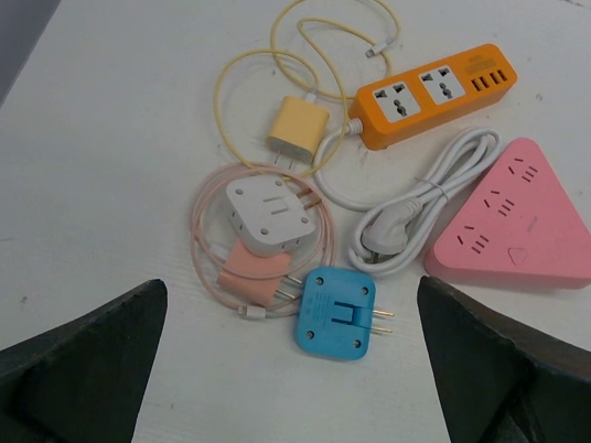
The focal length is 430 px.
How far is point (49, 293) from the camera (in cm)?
30.8
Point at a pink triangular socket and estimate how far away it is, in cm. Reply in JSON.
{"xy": [519, 233], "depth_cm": 33.6}
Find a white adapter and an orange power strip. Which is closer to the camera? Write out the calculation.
White adapter: at (269, 218), depth ≈ 31.3 cm
Orange power strip: at (399, 106), depth ≈ 36.8 cm
Comparison: 31.3 < 36.8
Closer: white adapter
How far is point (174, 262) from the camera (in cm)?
32.8
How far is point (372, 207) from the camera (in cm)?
34.0
